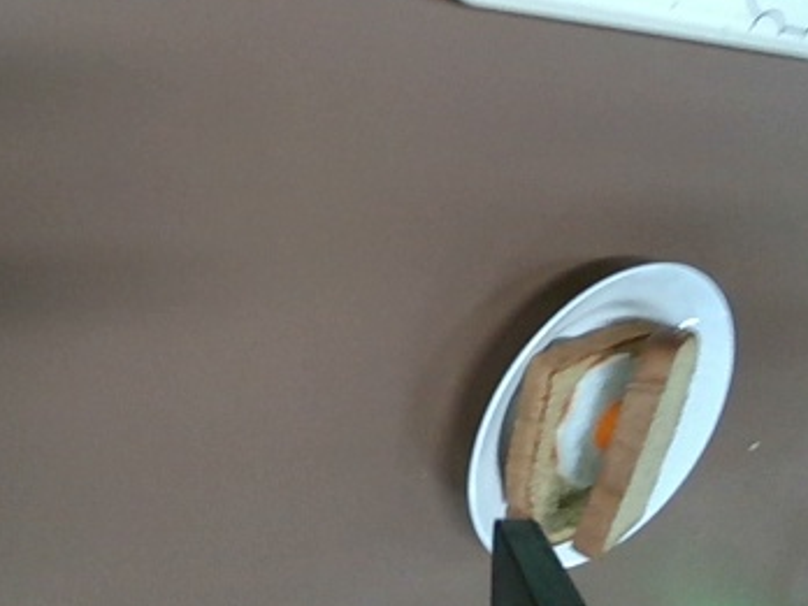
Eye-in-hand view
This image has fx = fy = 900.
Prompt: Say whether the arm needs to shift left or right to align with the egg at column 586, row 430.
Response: right

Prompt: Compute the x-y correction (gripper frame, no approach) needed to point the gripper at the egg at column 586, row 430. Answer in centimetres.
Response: 19.3 cm to the right / 11.4 cm down

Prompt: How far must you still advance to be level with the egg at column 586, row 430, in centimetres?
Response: 37.7 cm

